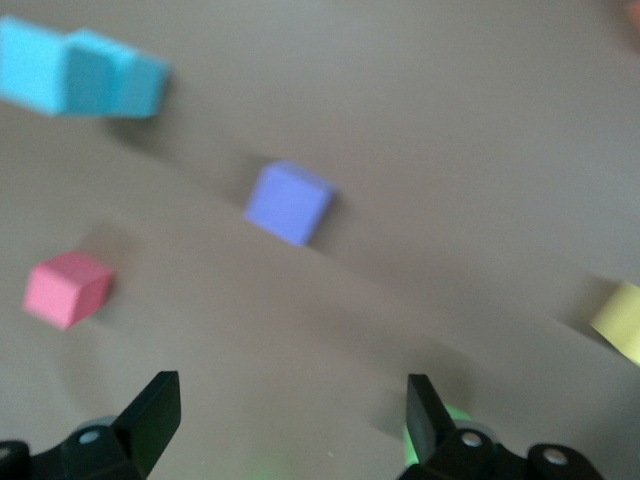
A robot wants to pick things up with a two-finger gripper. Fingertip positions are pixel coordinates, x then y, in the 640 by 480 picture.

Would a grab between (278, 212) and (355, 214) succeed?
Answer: No

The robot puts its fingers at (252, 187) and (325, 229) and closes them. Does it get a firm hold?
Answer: Yes

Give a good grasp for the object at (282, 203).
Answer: [[256, 182], [329, 220]]

